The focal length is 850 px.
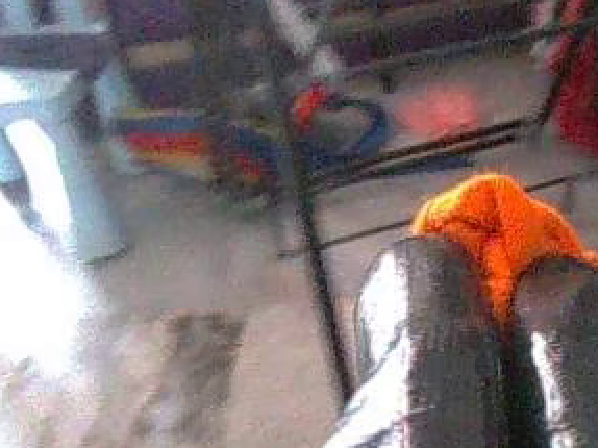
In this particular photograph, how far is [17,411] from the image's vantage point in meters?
1.086

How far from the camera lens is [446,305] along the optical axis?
7.9 cm

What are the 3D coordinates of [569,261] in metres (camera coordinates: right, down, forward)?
(0.029, 0.004, 0.088)

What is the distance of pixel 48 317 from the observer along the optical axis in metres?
1.220

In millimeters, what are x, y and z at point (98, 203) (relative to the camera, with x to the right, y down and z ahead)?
(-279, -30, 1257)

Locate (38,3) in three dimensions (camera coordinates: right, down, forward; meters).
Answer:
(-0.384, -0.331, 1.339)

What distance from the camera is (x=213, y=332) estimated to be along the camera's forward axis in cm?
115.1

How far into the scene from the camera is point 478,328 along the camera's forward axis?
7.6 centimetres

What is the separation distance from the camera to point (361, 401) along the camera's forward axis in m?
0.072

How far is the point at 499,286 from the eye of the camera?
0.301 ft

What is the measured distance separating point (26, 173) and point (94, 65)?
0.308 meters

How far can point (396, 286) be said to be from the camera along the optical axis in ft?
0.283

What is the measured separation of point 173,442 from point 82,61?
0.563m

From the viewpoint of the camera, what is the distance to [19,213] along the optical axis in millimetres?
1425

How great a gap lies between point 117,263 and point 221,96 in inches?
12.92
